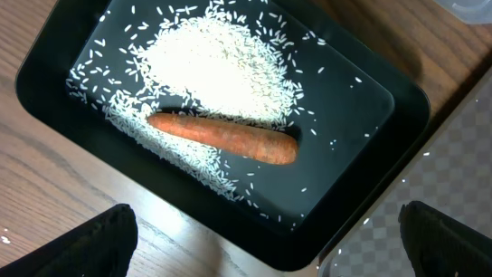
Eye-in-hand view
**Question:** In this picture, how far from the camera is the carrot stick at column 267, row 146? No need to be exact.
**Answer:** ~241 mm.

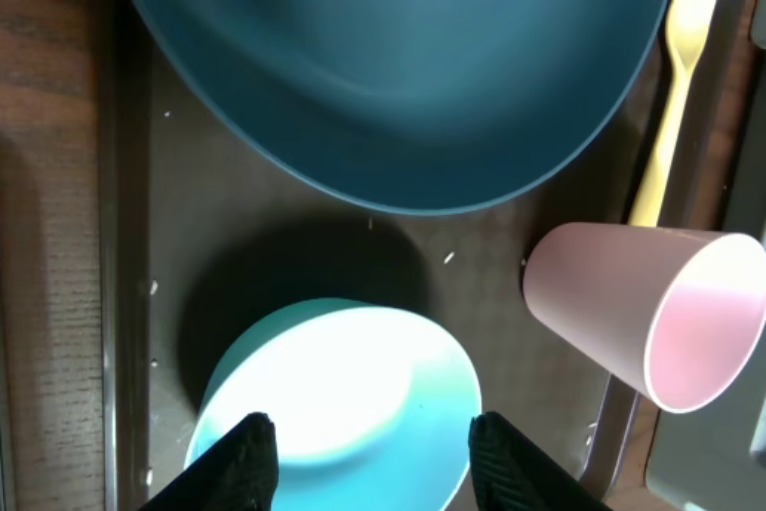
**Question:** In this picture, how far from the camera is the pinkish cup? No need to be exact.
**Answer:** ~179 mm.

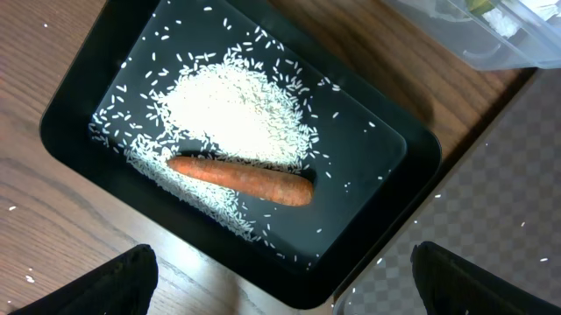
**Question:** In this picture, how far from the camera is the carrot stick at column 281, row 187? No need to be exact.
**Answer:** ~241 mm.

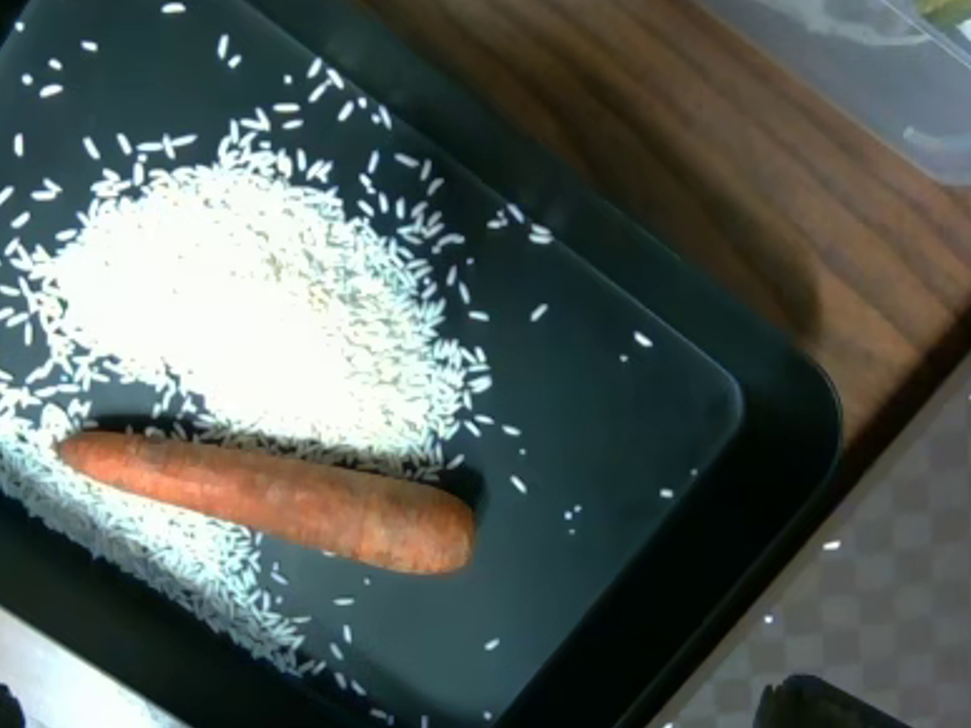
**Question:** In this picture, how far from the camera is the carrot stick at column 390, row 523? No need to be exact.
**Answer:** ~241 mm.

